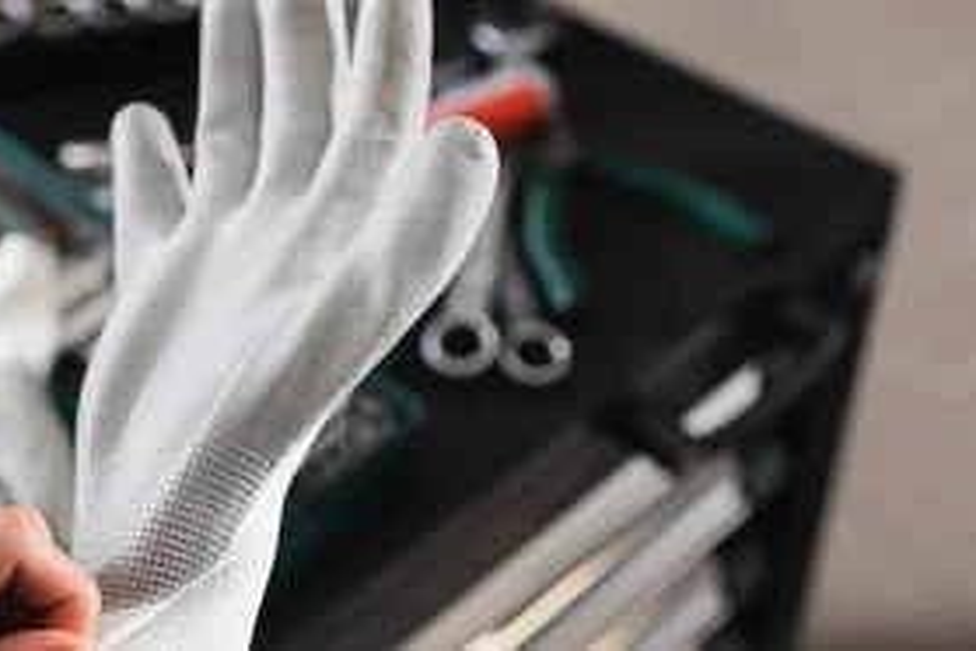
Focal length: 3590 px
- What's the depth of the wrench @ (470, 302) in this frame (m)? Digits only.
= 1.80
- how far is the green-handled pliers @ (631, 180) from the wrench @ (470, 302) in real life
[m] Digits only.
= 0.13
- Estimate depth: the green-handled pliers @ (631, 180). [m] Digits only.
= 1.88
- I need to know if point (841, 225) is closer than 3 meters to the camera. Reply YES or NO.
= YES.
